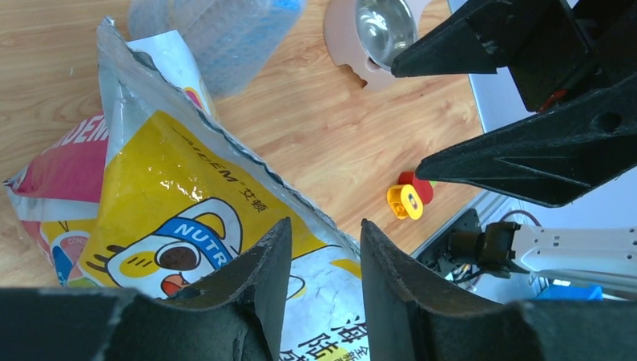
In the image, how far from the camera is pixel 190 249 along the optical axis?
207mm

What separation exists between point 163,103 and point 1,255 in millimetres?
287

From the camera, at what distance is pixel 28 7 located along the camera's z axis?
0.324 m

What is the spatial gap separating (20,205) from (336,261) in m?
0.251

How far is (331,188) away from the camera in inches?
20.21

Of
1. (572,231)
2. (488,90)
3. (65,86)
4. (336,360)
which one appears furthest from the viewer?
(488,90)

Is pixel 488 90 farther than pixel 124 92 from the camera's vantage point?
Yes

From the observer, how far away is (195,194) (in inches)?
7.29

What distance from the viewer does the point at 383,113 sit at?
0.582 meters

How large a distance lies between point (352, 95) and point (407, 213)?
214 millimetres

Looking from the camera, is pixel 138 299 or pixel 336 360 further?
pixel 336 360

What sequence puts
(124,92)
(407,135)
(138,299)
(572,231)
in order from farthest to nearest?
1. (407,135)
2. (572,231)
3. (124,92)
4. (138,299)

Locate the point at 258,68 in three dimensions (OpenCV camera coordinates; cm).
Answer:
(-6.0, -11.2, 35.0)

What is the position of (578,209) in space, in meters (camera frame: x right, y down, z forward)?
(0.590, 0.066, 0.759)

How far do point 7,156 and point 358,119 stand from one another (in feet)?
1.383

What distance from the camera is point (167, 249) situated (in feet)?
0.663

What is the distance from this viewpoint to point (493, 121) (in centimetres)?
82.3

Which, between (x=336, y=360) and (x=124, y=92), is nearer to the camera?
(x=124, y=92)

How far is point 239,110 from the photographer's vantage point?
0.437 metres

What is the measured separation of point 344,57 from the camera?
1.691 ft

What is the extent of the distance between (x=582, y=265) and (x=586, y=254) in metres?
0.019

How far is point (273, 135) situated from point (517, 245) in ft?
1.349

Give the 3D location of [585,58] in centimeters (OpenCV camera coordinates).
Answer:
(13.1, -6.0, 16.6)
